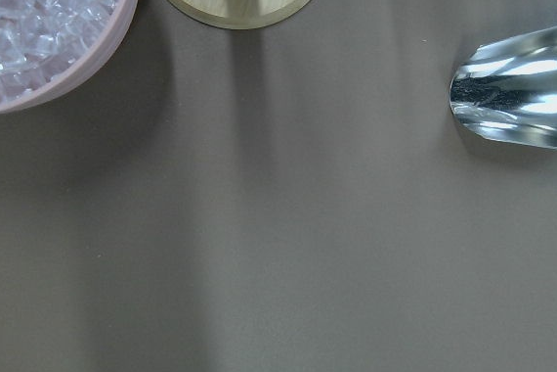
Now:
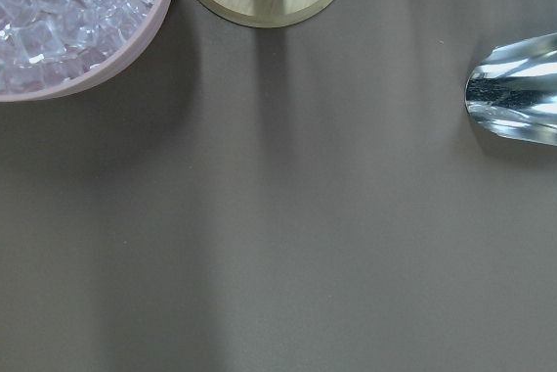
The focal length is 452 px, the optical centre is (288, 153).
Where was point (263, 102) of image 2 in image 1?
[240, 107]
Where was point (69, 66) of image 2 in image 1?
[30, 76]
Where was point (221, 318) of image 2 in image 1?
[201, 333]
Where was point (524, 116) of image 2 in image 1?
[511, 116]
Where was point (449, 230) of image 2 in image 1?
[435, 236]
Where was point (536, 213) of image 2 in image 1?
[525, 216]
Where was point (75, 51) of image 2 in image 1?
[36, 60]
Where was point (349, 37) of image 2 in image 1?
[328, 38]
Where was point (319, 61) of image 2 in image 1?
[297, 63]
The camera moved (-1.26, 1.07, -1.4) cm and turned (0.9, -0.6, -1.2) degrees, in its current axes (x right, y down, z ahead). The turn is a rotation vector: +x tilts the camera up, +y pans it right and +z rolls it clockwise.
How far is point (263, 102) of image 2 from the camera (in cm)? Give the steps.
Match in image 1: (240, 107)
Lens distortion: small
With the camera's turn undone = (240, 107) rotated by (-0.9, 0.6, 1.2) degrees = (246, 113)
Shift in x = 246 - 263 = -17 px
Pixels from centre = 246 - 288 = -42 px
Depth = (focal length * move right - pixels from centre * move ahead) / shift = (452 * (-1.26) - (-42) * (-1.4)) / (-17) = (-569.52 - 58.8) / (-17) = -628.32 / (-17) = 37.0 cm
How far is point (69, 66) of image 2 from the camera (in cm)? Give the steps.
Match in image 1: (30, 76)
Lens distortion: small
With the camera's turn undone = (30, 76) rotated by (-0.9, 0.6, 1.2) degrees = (38, 78)
Shift in x = 38 - 69 = -31 px
Pixels from centre = 38 - 288 = -250 px
Depth = (focal length * move right - pixels from centre * move ahead) / shift = (452 * (-1.26) - (-250) * (-1.4)) / (-31) = (-569.52 - 350) / (-31) = -919.52 / (-31) = 29.7 cm
